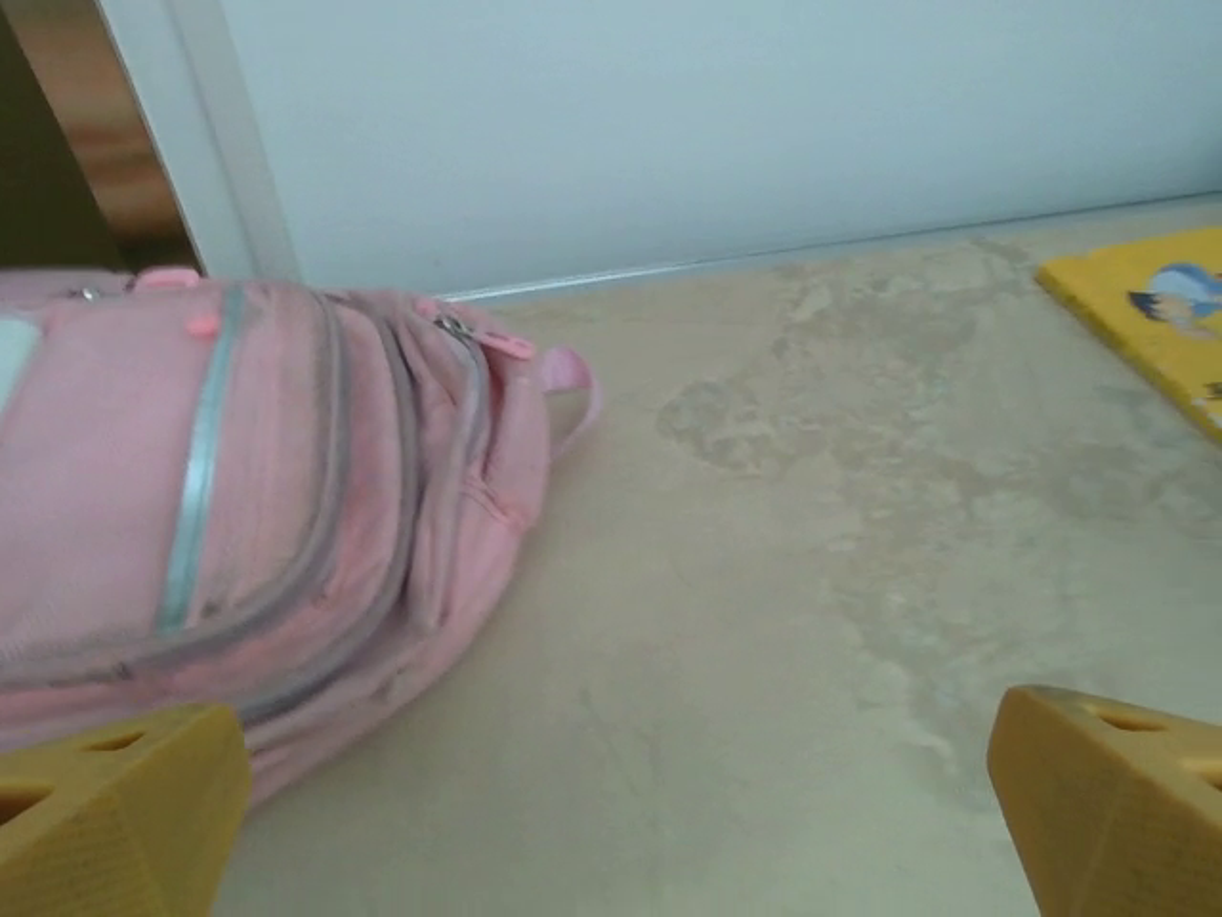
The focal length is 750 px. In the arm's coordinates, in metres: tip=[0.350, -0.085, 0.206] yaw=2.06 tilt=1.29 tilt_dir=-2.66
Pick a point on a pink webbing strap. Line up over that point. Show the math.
Pink webbing strap: at (562, 367)
Where the gripper would land: below the image
Offset right in the image ≈ -0.022 m
Offset up in the image ≈ 0.287 m
Image right, in the arm's axes = (cos(yaw), sin(yaw)) = (cos(2.06), sin(2.06)) = (-0.470, 0.883)
Image up, in the arm's axes = (-sin(yaw), cos(yaw)) = (-0.883, -0.470)
Move = offset right · image right + offset up · image up = -0.022 · (-0.470, 0.883) + 0.287 · (-0.883, -0.470) = (-0.243, -0.154) m
Goal = tip + move = (0.350, -0.085) + (-0.243, -0.154) = (0.107, -0.239) m
Distance to move = √((-0.243)² + (-0.154)²) = 0.288 m
Lined up to begin with (within 0.02 m)? 0.288 ≥ 0.02, so no
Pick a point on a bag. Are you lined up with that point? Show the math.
Bag: at (273, 486)
Where the gripper would land: below the image
Offset right in the image ≈ -0.130 m
Offset up in the image ≈ 0.162 m
Image right, in the arm's axes = (cos(yaw), sin(yaw)) = (cos(2.06), sin(2.06)) = (-0.470, 0.883)
Image up, in the arm's axes = (-sin(yaw), cos(yaw)) = (-0.883, -0.470)
Move = offset right · image right + offset up · image up = -0.130 · (-0.470, 0.883) + 0.162 · (-0.883, -0.470) = (-0.082, -0.191) m
Goal = tip + move = (0.350, -0.085) + (-0.082, -0.191) = (0.268, -0.276) m
Distance to move = √((-0.082)² + (-0.191)²) = 0.208 m
Lined up (within 0.02 m)? 0.208 ≥ 0.02, so no
